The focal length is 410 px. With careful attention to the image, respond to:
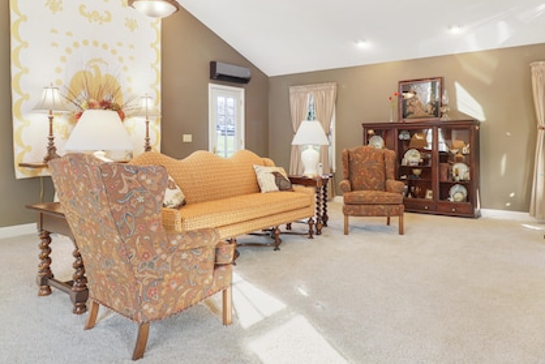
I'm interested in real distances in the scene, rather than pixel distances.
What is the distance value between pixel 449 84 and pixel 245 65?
3.73 m

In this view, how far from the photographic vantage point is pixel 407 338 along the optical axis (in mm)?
2174

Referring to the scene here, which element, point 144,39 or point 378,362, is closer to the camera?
point 378,362

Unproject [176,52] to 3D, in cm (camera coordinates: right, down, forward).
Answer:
(-150, -204, 667)

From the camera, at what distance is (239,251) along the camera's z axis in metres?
4.15

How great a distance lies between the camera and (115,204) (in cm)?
189

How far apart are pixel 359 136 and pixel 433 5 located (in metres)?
2.54

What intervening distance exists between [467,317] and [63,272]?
3.10m

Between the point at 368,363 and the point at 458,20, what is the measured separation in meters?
5.05

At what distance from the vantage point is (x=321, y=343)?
215 centimetres

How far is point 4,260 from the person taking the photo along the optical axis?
3959 mm

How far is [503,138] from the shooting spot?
5.77 metres

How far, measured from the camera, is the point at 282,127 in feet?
27.0

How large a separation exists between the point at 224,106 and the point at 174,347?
5846mm

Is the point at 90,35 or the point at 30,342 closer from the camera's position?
the point at 30,342

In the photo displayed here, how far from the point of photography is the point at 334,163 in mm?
7608

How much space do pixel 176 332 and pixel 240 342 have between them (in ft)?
1.33

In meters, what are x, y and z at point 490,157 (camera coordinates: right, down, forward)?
(3.25, -0.37, 5.89)

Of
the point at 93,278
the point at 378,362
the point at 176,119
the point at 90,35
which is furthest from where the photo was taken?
the point at 176,119

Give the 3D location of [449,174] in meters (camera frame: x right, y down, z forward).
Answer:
(2.66, -0.12, 5.99)

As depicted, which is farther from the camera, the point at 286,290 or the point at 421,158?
the point at 421,158

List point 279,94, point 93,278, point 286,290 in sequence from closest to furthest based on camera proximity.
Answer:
point 93,278, point 286,290, point 279,94

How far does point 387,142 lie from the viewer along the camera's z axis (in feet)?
21.1
